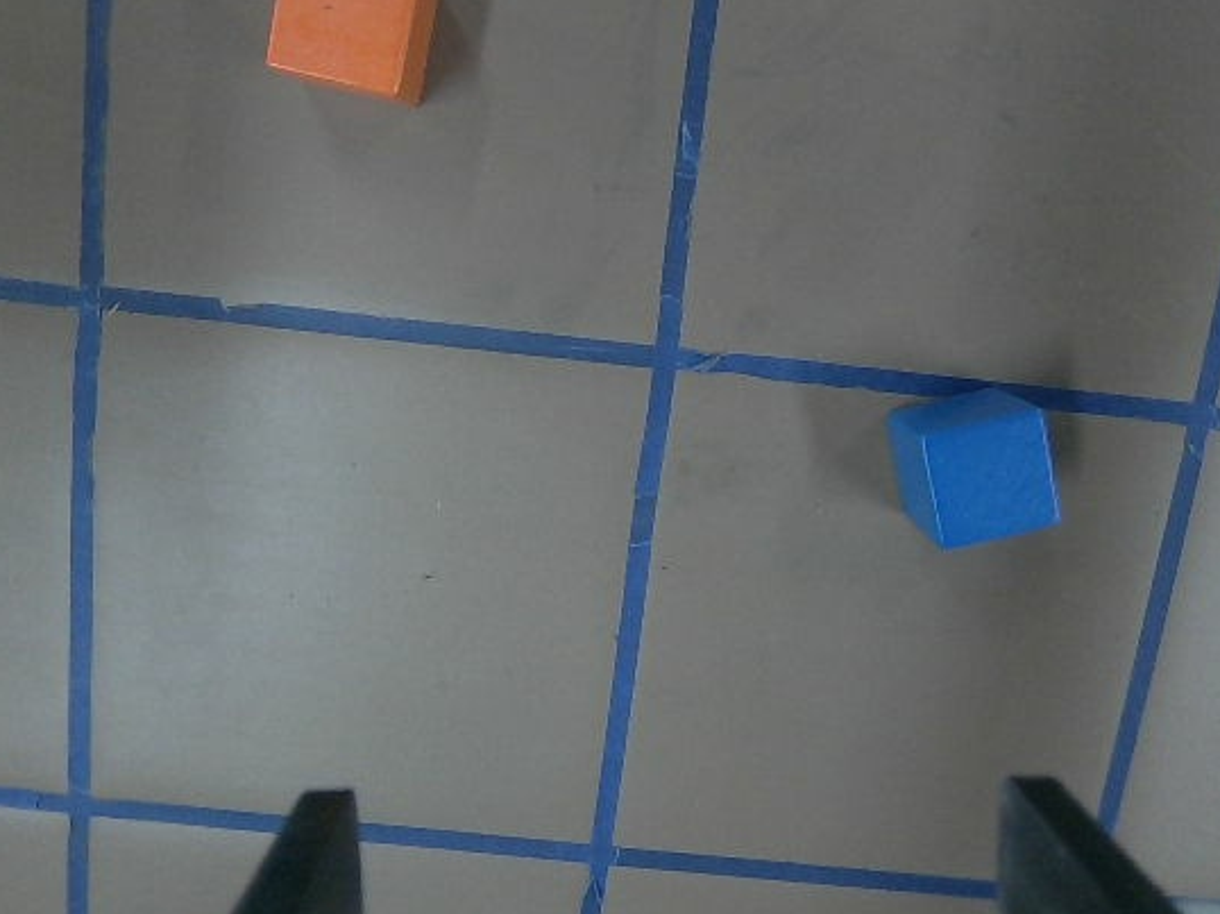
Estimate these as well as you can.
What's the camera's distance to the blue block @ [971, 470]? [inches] 16.3 inches
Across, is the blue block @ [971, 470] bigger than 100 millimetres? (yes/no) No
